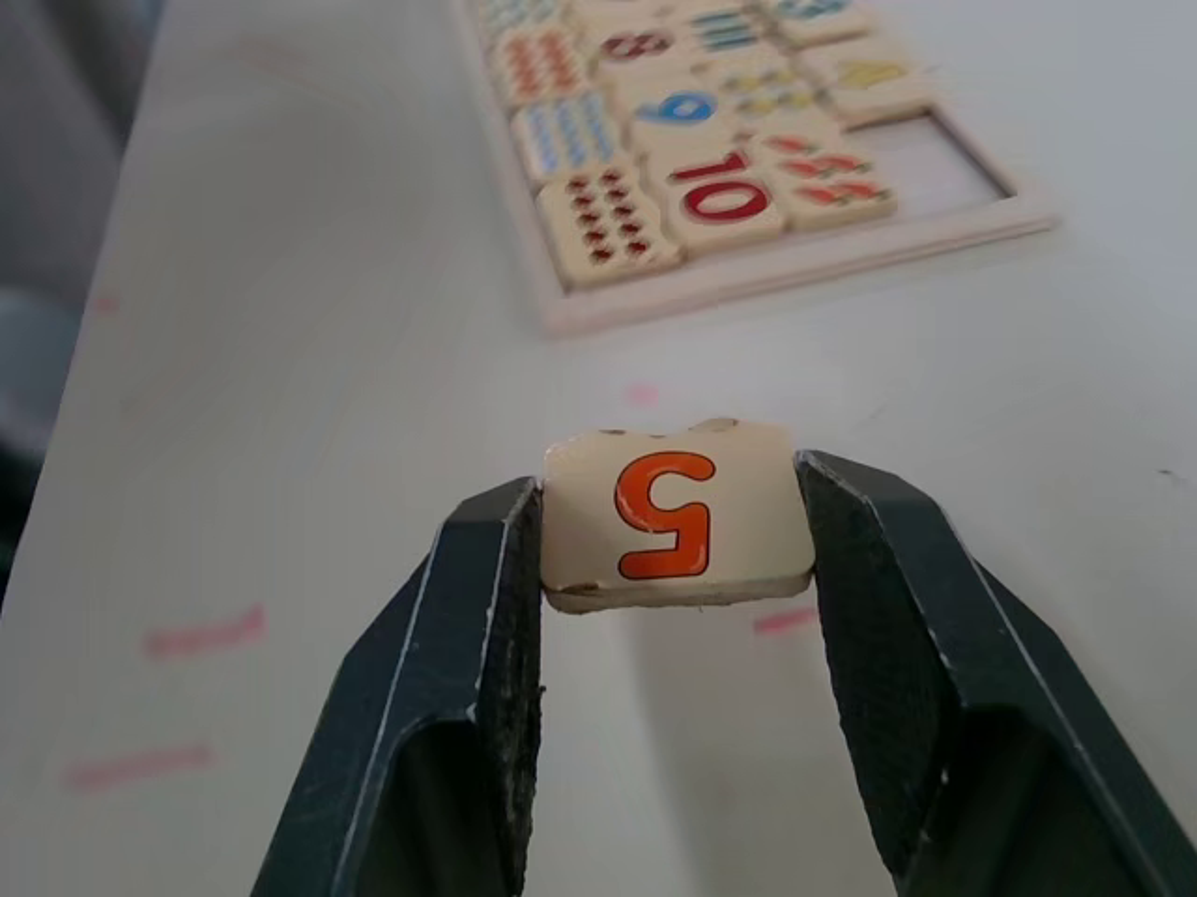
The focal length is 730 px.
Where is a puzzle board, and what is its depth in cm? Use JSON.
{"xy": [700, 150], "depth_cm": 18.9}
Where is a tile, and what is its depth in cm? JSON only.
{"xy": [683, 518], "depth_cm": 9.8}
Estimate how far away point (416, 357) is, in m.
0.162
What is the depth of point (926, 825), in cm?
6.3
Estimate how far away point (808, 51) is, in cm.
21.3
